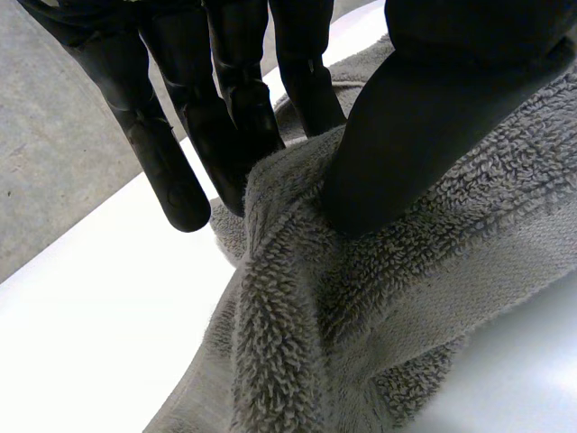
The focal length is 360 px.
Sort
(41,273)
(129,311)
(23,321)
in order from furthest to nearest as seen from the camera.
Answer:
(41,273) > (23,321) > (129,311)

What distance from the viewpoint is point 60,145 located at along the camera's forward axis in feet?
1.933

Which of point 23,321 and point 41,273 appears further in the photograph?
point 41,273

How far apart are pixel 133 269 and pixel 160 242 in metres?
0.040

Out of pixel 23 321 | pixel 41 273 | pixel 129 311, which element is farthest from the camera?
pixel 41 273

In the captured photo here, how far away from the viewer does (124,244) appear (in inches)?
16.71

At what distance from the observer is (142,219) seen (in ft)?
1.510

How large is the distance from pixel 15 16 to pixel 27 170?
228mm

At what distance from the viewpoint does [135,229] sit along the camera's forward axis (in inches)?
17.65

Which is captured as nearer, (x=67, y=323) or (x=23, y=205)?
(x=67, y=323)

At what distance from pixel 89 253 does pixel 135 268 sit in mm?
141

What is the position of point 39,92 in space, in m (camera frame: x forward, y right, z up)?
(0.560, -0.400, 0.203)

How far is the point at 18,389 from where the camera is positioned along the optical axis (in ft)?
0.968

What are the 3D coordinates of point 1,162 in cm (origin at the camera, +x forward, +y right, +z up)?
(54.5, -44.7, 8.8)

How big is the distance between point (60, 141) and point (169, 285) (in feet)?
1.410

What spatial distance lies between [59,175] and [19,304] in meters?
0.241

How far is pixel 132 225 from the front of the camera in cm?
46.2

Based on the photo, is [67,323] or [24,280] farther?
[24,280]

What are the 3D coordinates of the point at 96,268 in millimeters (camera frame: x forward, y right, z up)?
(410, -224, -57)

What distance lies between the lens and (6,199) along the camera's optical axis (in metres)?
0.556

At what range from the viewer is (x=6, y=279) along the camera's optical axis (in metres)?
0.566

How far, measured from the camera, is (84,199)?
622 mm

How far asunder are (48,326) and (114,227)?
0.167 metres
